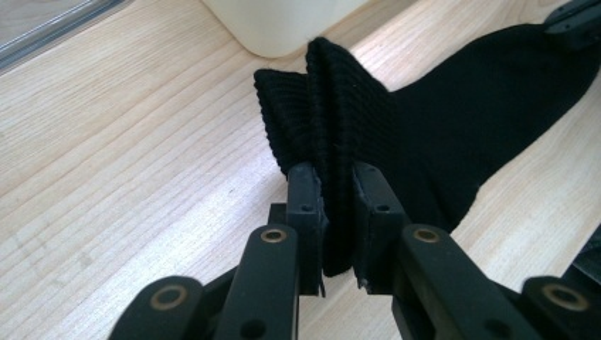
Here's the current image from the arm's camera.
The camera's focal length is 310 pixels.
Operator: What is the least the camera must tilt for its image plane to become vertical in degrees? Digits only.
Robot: 74
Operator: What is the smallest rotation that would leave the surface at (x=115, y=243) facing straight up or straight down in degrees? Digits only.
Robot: 0
